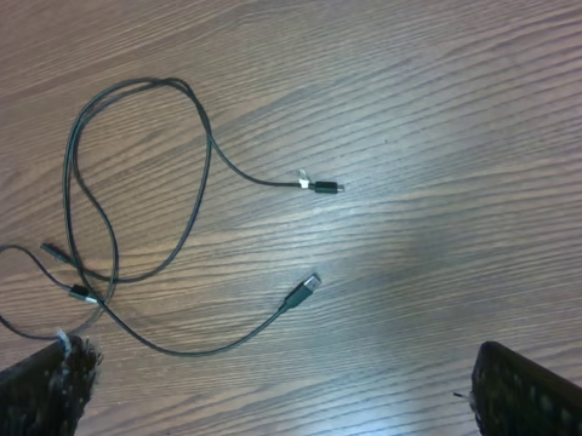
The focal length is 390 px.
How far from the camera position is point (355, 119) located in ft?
1.244

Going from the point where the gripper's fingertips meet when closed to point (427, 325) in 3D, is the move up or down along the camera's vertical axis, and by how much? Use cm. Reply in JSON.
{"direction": "down", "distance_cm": 6.6}

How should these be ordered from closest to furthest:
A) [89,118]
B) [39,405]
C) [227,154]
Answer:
1. [39,405]
2. [227,154]
3. [89,118]

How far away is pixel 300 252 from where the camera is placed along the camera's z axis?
391 mm

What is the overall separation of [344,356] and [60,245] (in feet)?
1.106

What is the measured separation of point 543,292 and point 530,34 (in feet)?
0.757

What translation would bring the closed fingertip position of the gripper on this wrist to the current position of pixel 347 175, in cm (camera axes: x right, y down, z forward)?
(5.5, -7.6, 28.6)

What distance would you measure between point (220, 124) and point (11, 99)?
0.263 meters

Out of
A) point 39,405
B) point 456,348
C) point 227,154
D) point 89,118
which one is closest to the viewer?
point 39,405

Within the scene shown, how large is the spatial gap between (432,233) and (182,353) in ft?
0.926

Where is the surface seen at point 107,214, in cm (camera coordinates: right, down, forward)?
(-20.2, -0.3, 43.2)

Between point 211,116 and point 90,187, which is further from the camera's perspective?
point 90,187

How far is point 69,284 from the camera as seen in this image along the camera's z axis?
44.1cm

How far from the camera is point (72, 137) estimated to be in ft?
1.439

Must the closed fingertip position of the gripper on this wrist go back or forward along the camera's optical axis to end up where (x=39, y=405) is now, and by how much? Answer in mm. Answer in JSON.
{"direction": "back", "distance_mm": 23}

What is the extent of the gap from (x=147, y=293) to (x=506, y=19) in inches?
17.39

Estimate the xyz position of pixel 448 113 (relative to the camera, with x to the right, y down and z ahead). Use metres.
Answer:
(0.145, -0.097, 0.363)

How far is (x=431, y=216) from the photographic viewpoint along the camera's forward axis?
36.6cm

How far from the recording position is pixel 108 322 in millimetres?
432

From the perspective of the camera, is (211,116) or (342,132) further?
(211,116)

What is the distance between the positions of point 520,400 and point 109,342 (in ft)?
1.455

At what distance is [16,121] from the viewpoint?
0.454 meters

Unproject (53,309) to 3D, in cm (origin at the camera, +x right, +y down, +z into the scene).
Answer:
(-27.1, 10.5, 44.6)

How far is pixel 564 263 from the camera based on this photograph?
345 mm

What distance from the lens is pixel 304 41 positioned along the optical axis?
38.8cm

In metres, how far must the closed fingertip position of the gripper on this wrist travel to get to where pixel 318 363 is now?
0.314

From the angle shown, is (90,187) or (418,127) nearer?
(418,127)
